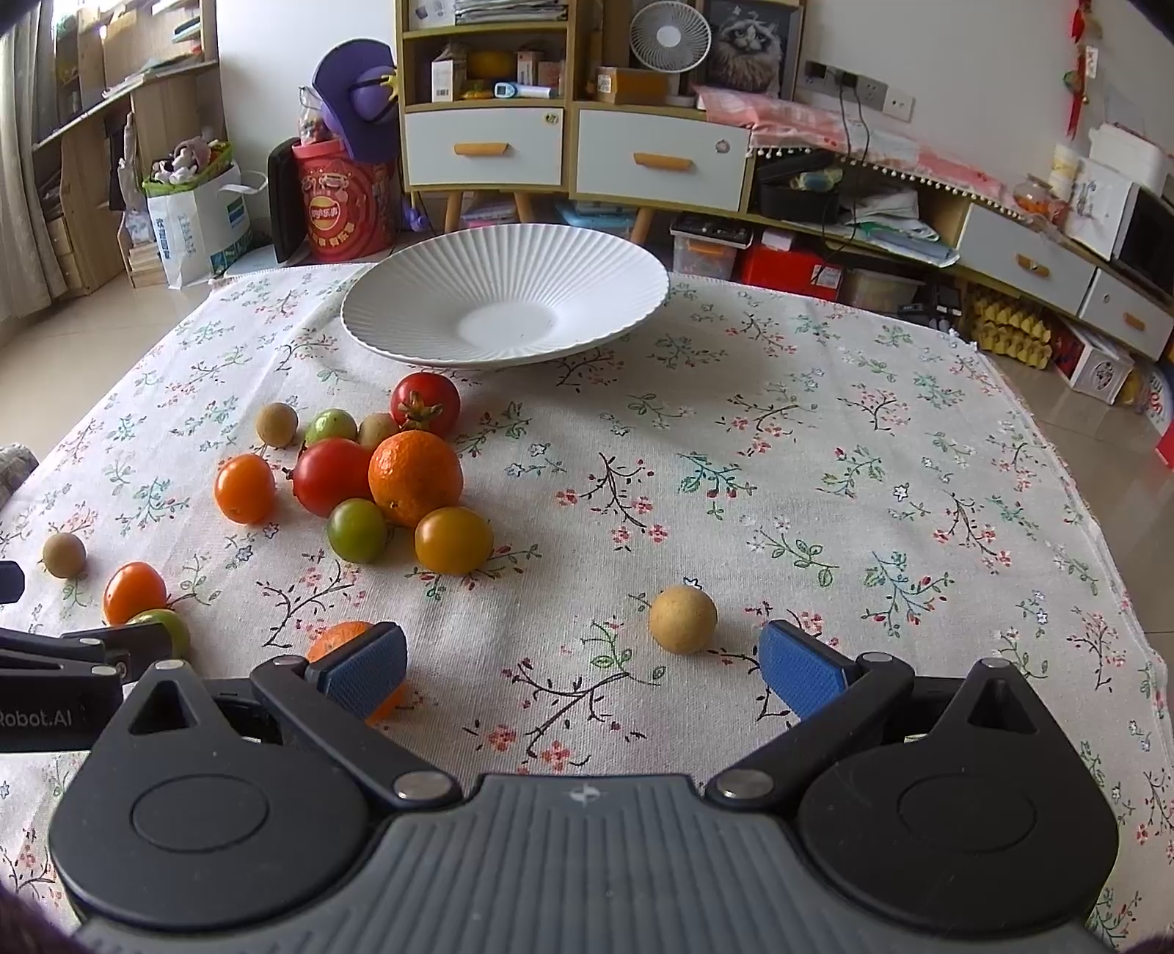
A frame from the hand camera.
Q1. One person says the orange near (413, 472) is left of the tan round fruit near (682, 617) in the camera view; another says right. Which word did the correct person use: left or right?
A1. Left

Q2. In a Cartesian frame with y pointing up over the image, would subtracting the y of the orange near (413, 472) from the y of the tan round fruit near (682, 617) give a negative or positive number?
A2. Negative

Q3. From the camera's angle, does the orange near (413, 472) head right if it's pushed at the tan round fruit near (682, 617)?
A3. Yes

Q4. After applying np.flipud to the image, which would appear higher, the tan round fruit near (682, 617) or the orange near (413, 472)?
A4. The tan round fruit

